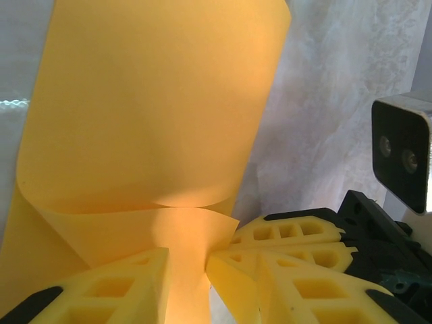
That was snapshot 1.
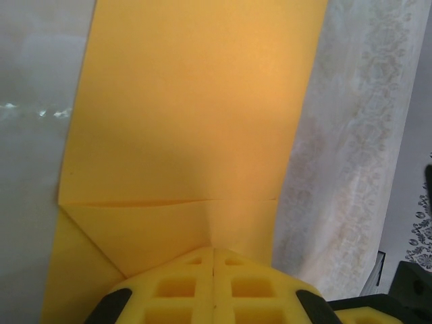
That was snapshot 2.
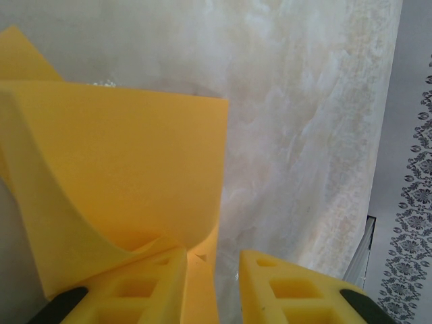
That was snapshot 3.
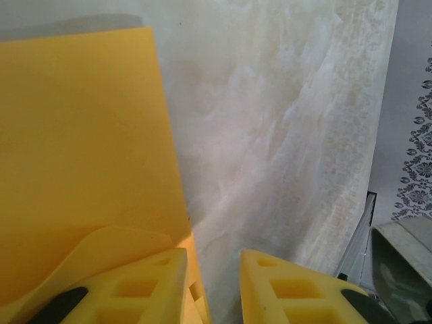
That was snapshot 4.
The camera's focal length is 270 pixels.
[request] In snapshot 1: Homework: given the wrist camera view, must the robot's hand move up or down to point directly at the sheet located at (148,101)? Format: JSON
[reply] {"estimate": "up"}
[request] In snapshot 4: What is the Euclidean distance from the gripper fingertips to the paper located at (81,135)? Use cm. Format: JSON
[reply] {"estimate_cm": 6.1}
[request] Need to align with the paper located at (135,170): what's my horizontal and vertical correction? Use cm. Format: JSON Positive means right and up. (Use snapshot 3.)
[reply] {"right_cm": -2.3, "up_cm": 3.7}
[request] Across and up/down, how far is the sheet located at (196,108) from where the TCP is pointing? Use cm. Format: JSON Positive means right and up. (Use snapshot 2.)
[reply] {"right_cm": -0.5, "up_cm": 5.3}
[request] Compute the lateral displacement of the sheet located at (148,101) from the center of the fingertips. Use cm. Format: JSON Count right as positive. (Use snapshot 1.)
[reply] {"right_cm": -2.2}
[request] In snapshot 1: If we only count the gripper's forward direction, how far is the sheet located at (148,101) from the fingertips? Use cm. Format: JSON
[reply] {"estimate_cm": 2.1}
